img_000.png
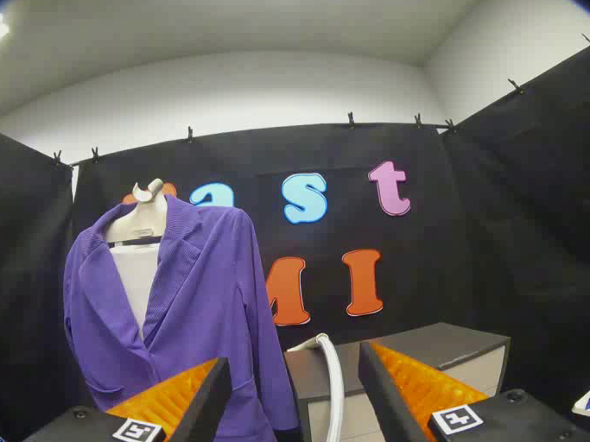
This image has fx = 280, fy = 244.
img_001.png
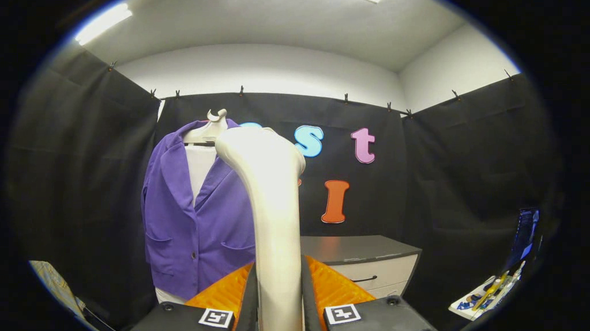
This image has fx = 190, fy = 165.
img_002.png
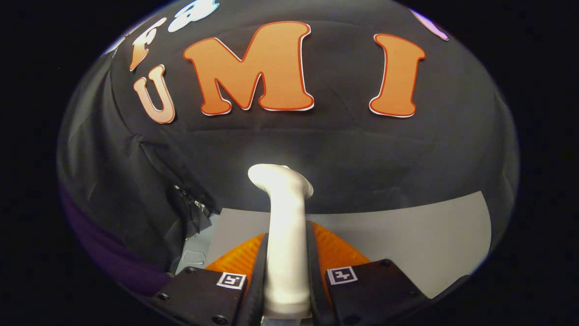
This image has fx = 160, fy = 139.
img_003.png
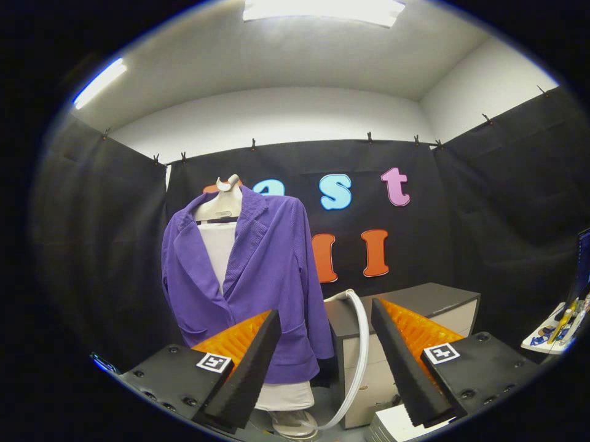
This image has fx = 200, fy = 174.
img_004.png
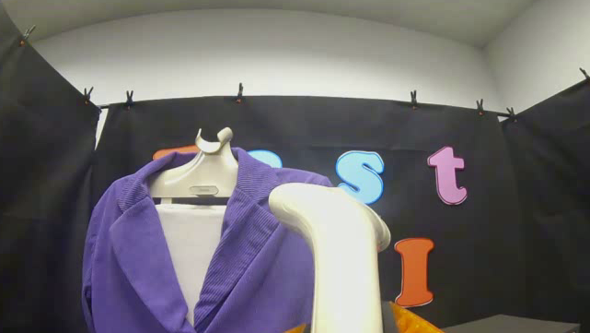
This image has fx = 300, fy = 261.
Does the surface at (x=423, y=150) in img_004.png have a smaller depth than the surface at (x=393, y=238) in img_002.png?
No
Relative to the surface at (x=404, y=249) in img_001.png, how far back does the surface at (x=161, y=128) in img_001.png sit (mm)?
649 mm
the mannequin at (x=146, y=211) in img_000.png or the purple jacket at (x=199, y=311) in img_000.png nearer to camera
The purple jacket
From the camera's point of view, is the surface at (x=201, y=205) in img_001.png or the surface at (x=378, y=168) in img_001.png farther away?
The surface at (x=378, y=168) in img_001.png
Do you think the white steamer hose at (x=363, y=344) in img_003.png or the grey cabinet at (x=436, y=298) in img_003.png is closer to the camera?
The white steamer hose
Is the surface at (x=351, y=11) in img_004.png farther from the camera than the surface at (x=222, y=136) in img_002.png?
Yes
